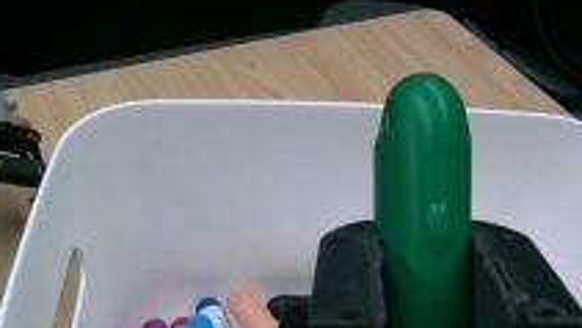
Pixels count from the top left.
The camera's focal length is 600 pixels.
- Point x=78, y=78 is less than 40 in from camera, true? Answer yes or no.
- yes
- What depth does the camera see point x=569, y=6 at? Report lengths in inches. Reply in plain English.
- That's 61.4 in.
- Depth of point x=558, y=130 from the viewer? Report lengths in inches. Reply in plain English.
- It's about 11.5 in away.
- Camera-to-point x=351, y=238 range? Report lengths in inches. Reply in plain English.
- That's 3.8 in.
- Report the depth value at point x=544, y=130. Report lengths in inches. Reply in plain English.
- 11.5 in.
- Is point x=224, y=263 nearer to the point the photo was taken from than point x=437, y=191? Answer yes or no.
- no
